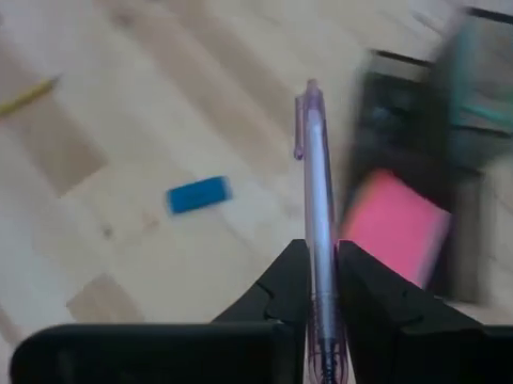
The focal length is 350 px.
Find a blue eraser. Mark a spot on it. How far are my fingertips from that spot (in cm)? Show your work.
Where the fingertips would meet: at (323, 253), depth: about 10.9 cm
Blue eraser: at (201, 193), depth: about 28.7 cm
Ahead = object depth - fingertip depth = 28.7 - 10.9 = 17.8 cm
Right of the fingertips: about -8.4 cm
Down from the fingertips: about -1.9 cm
Distance = sqrt(ahead^2 + right^2 + down^2) = sqrt(17.8^2 + (-8.4)^2 + (-1.9)^2) = 19.8 cm
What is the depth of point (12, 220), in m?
0.27
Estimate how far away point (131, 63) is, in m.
0.32
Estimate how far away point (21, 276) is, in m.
0.26
